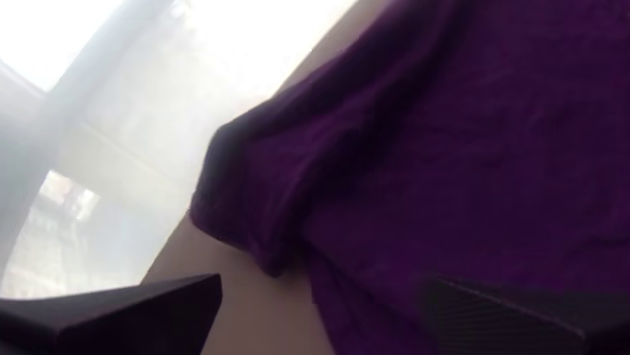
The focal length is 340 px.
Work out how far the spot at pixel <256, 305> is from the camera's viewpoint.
26.2 centimetres
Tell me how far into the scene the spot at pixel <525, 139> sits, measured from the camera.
21.0 centimetres
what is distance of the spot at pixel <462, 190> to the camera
21.9 centimetres
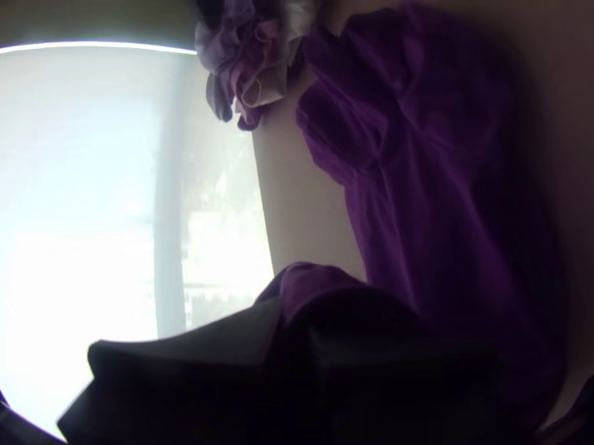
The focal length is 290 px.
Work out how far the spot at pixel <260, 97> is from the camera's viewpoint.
39.3 centimetres
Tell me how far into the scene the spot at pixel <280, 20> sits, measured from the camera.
32.2 centimetres
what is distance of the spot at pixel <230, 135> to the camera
73.1 centimetres
